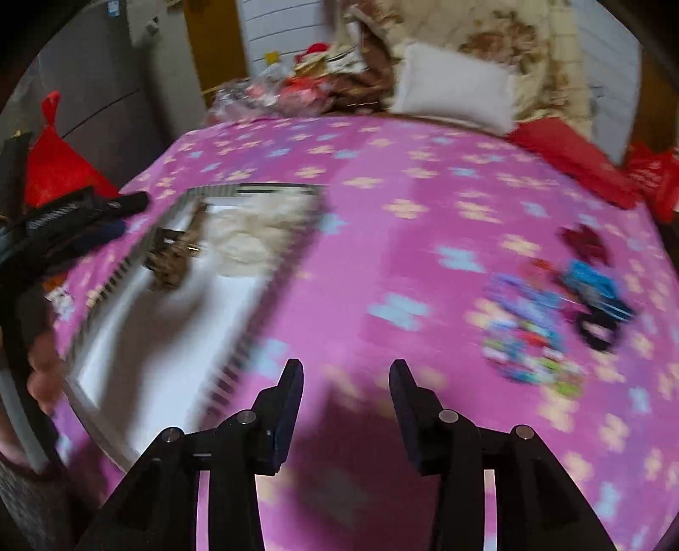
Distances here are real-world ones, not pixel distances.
[request] How distant is the spot at (397, 342) from the spot at (305, 80)?
[reply] 95 centimeters
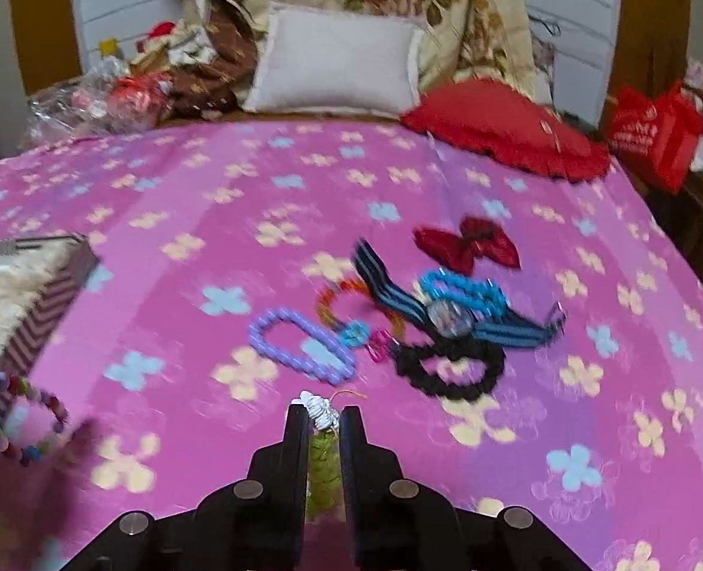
[request] How distant is the spot at (399, 472) from the spot at (53, 175)?
[reply] 76 centimeters
